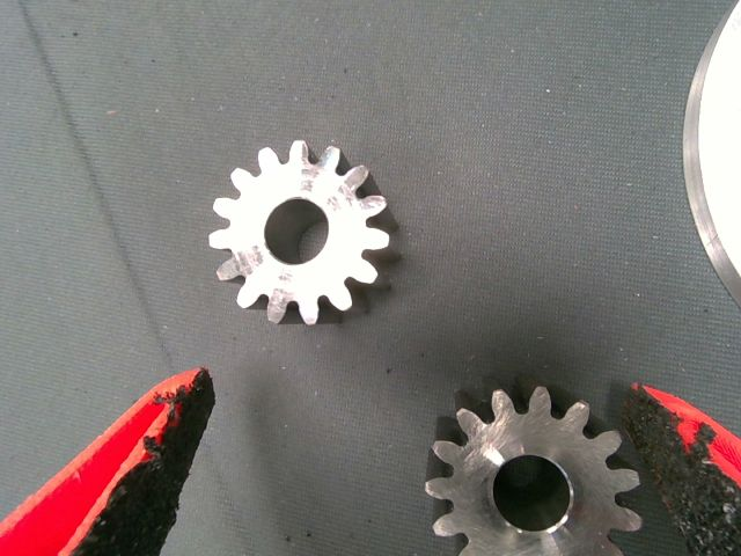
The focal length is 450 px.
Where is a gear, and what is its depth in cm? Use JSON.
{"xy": [500, 445], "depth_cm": 8.9}
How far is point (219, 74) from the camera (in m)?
0.129
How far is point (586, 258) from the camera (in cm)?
11.2
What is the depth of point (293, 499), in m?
0.116
